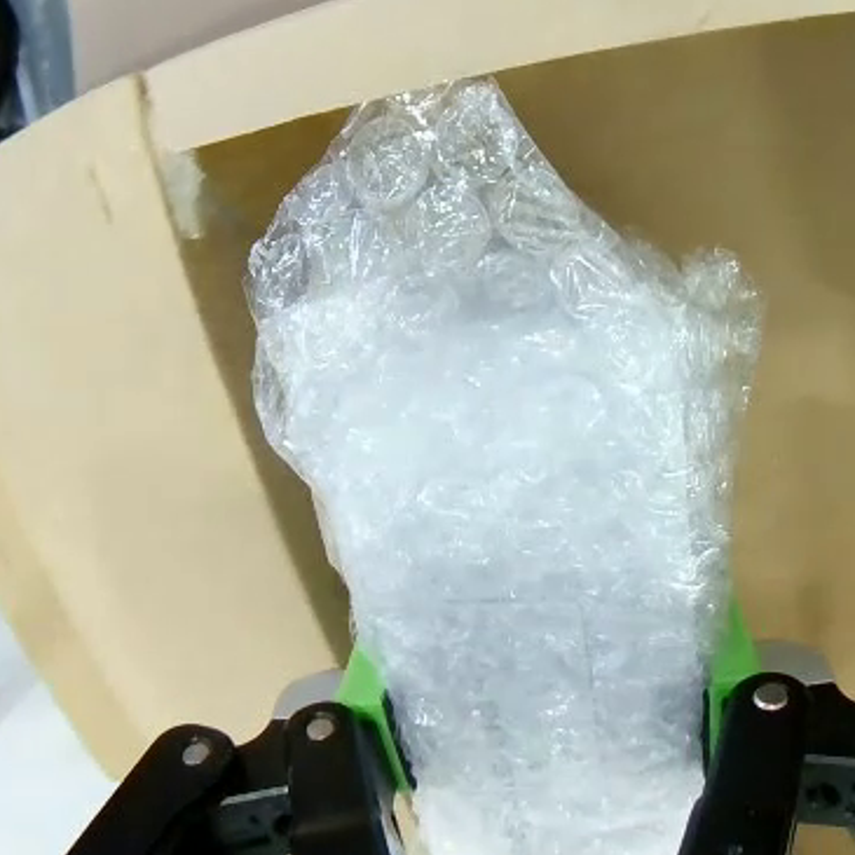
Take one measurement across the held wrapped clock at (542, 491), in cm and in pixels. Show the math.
Physical size ≈ 5.9 cm
Edge pixels: (287, 461), (727, 514)
Size in the image = sqrt((727 - 287)^2 + (514 - 461)^2) = 443 px
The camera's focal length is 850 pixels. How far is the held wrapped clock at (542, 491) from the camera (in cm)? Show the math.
Distance = focal length * physical size / size in the image = 850 * 5.9 / 443 = 11.3 cm
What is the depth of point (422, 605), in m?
0.110
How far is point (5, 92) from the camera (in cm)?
108.3
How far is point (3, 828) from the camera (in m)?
1.007
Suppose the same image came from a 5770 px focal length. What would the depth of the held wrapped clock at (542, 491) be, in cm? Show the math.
Distance = focal length * physical size / size in the image = 5770 * 5.9 / 443 = 76.8 cm
